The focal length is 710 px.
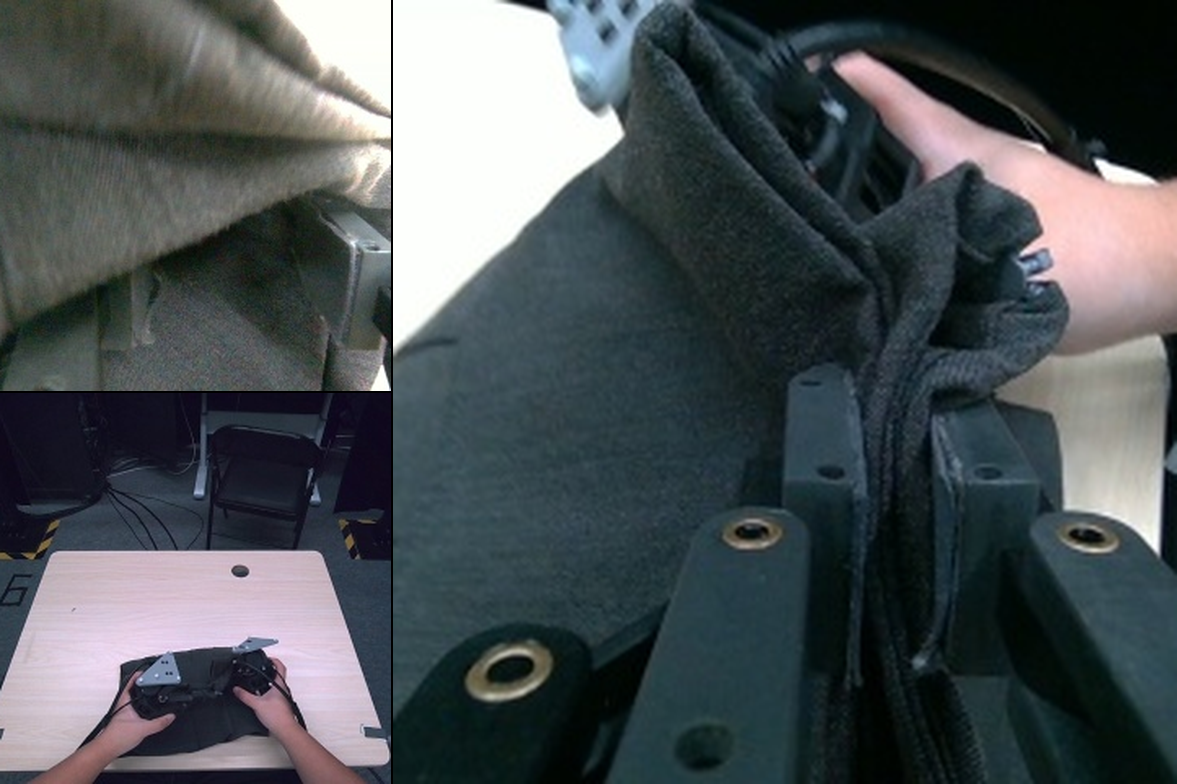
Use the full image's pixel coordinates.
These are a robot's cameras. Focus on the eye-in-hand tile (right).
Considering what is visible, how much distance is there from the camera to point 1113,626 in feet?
0.19

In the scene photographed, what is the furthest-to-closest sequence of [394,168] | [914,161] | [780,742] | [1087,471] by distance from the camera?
[394,168] → [1087,471] → [914,161] → [780,742]

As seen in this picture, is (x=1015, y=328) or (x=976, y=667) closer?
(x=976, y=667)

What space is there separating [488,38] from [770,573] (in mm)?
496

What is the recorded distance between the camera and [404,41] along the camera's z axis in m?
0.45

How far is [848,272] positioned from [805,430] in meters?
0.04

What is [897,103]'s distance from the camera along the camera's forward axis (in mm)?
207

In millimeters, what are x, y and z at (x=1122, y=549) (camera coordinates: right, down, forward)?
(34, 16, 69)

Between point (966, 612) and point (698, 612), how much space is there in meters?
0.04

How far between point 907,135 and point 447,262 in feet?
0.70

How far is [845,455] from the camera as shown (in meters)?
0.08

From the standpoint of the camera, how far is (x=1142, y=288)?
0.692 feet

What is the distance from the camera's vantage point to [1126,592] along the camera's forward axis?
0.205ft

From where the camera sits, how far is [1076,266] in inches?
8.11

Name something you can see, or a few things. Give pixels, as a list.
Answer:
- cloth [783,279]

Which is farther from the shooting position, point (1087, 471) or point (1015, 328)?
point (1087, 471)

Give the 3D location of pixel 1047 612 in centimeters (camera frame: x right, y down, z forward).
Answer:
(2.5, 2.1, 6.5)

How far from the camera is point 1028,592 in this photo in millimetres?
71
